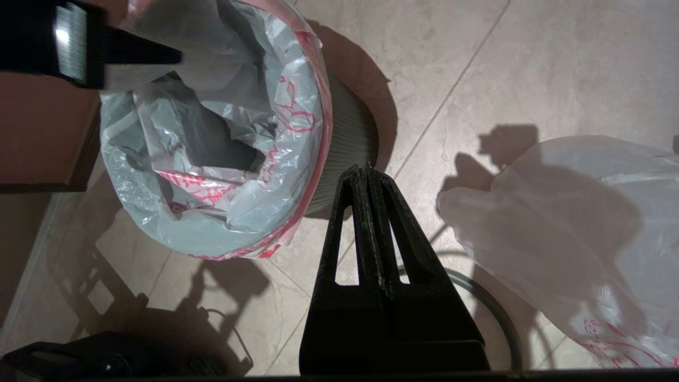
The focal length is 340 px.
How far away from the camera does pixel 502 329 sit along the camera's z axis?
1.554 ft

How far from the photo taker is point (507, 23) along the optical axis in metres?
0.46

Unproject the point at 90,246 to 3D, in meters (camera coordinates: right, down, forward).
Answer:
(-0.584, 0.127, 0.792)

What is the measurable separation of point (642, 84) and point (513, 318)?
1.092 ft

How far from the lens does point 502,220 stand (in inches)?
16.06

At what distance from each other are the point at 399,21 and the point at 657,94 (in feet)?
1.10

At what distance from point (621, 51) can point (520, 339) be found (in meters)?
0.39

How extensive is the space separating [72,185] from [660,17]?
1.06 meters

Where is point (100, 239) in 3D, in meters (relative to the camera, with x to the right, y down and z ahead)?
(-0.552, 0.108, 0.779)

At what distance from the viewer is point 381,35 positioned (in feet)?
1.69

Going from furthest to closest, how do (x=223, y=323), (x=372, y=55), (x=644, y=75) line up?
(x=223, y=323) → (x=372, y=55) → (x=644, y=75)

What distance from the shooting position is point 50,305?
85.4cm

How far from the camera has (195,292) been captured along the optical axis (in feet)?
2.21

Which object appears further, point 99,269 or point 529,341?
point 99,269

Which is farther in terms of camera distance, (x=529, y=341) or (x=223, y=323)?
(x=223, y=323)

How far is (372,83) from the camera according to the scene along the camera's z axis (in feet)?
1.72

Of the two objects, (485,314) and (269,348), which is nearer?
(485,314)

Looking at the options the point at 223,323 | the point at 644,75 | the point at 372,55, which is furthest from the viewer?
the point at 223,323

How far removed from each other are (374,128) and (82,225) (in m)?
0.74

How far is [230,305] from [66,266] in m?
0.50

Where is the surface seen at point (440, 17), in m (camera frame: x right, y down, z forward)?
(0.140, -0.248, 0.485)

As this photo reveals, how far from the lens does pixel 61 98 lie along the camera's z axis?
0.68 m

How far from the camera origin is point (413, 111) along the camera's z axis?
1.658 feet
